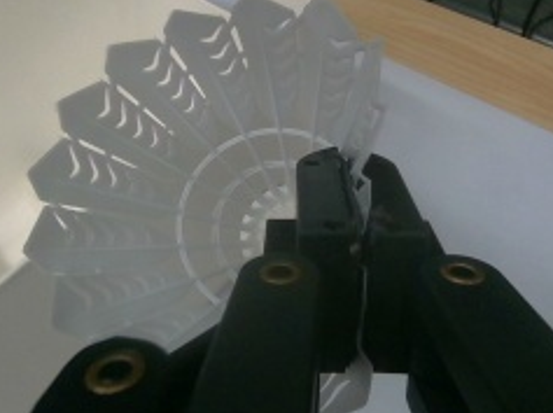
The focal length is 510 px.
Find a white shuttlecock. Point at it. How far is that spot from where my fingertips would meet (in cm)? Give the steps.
Where the fingertips would meet: pixel (331, 194), depth ~ 11.2 cm
White shuttlecock: pixel (162, 180), depth ~ 16.0 cm
Ahead = object depth - fingertip depth = 16.0 - 11.2 = 4.8 cm
Right of the fingertips ~ -4.9 cm
Down from the fingertips ~ -0.2 cm
Distance = sqrt(ahead**2 + right**2 + down**2) = sqrt(4.8**2 + (-4.9)**2 + (-0.2)**2) = 6.9 cm
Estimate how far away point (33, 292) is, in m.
0.177
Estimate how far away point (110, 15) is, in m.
0.350
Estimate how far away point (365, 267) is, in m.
0.082
